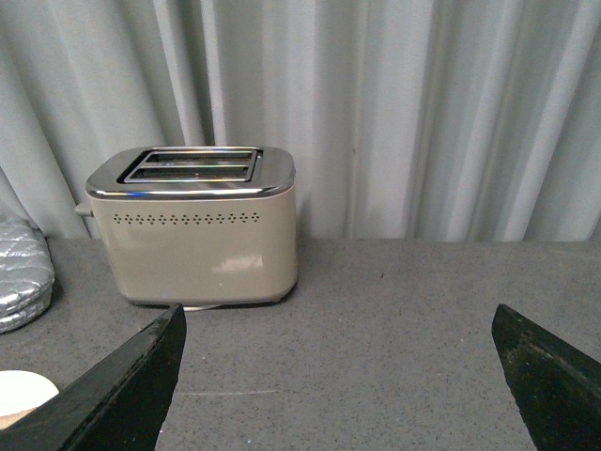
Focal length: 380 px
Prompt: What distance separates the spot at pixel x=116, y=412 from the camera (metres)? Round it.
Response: roughly 0.07 metres

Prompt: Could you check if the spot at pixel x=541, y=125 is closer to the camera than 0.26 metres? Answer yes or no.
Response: no

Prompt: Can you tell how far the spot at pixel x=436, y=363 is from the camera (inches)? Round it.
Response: roughly 17 inches

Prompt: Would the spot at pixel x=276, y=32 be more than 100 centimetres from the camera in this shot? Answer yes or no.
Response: no

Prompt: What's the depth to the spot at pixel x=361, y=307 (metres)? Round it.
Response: roughly 0.51 metres

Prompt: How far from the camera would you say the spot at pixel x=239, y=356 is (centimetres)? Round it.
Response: roughly 44 centimetres

